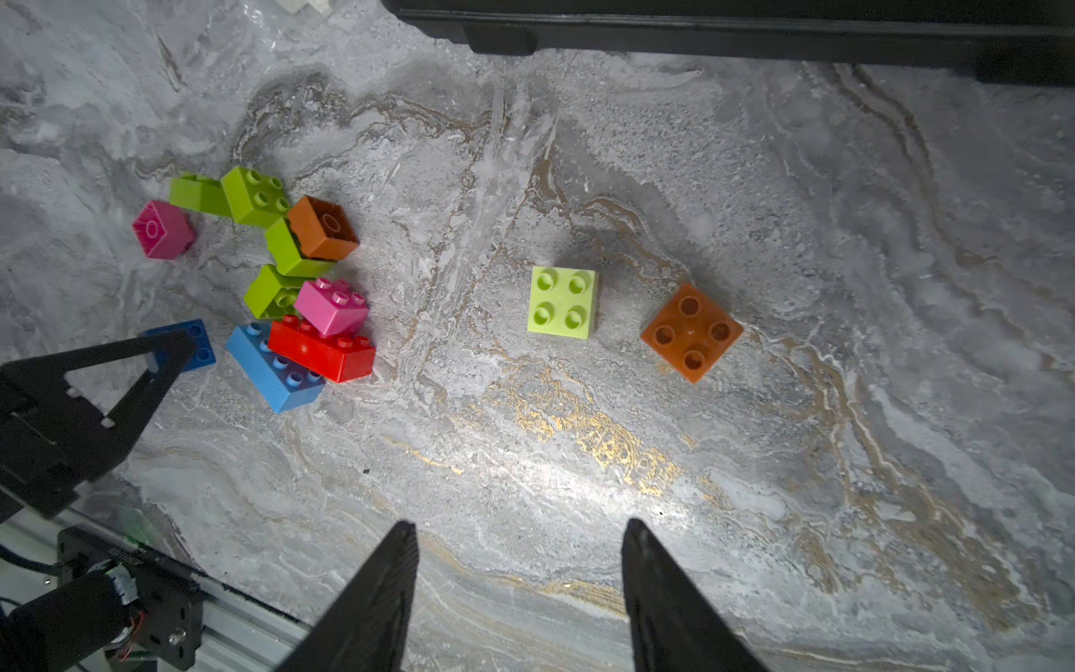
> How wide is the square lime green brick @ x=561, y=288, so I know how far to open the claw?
Looks like 3.3 cm.
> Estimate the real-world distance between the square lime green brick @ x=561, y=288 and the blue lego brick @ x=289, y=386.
approx 19.9 cm
